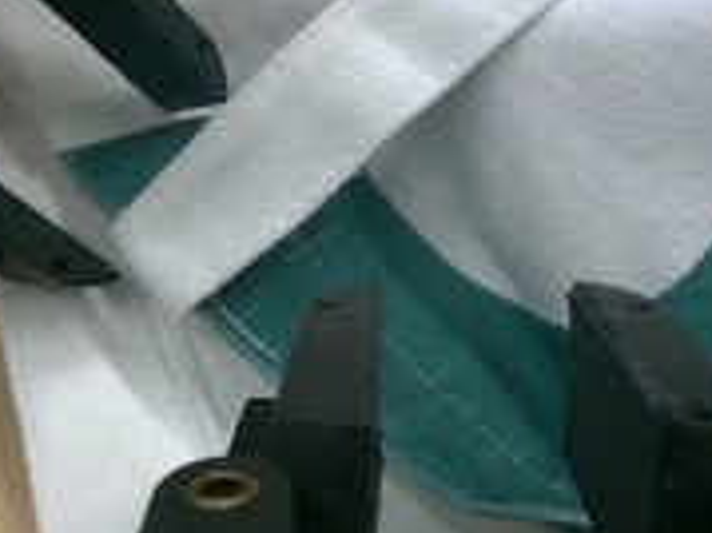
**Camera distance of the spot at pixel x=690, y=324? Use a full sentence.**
In camera coordinates, the spot at pixel x=690, y=324 has a depth of 137 millimeters.

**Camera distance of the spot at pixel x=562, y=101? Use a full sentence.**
In camera coordinates, the spot at pixel x=562, y=101 has a depth of 142 millimeters.

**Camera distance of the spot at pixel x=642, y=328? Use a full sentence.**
In camera coordinates, the spot at pixel x=642, y=328 has a depth of 89 millimeters.

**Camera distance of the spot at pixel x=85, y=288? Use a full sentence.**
In camera coordinates, the spot at pixel x=85, y=288 has a depth of 171 millimeters.

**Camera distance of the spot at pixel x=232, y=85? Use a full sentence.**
In camera coordinates, the spot at pixel x=232, y=85 has a depth of 201 millimeters.

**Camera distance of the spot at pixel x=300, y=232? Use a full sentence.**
In camera coordinates, the spot at pixel x=300, y=232 has a depth of 167 millimeters.

